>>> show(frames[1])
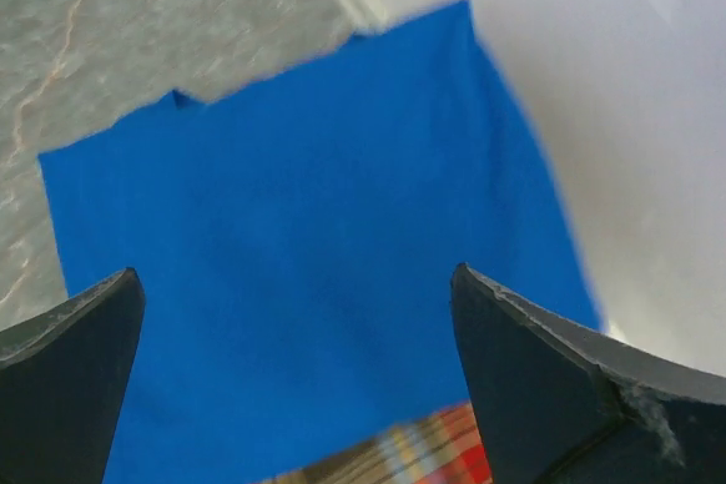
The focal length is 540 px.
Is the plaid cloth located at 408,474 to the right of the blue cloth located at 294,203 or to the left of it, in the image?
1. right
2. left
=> 1
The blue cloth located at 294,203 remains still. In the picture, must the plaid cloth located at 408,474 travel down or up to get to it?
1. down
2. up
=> 2
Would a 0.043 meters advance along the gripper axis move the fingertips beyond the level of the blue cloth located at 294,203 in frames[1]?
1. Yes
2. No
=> 2
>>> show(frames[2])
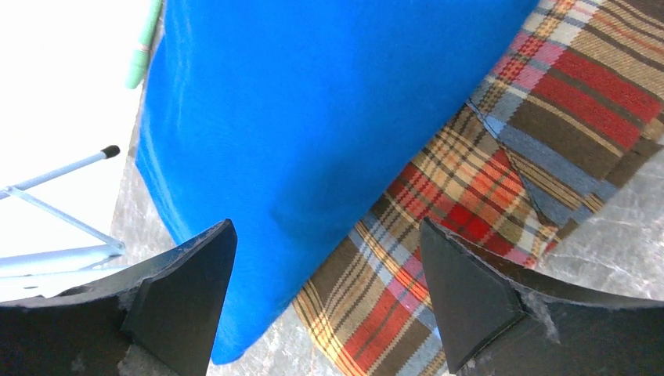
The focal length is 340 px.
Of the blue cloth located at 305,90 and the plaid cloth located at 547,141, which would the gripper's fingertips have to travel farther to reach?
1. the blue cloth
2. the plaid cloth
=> 2
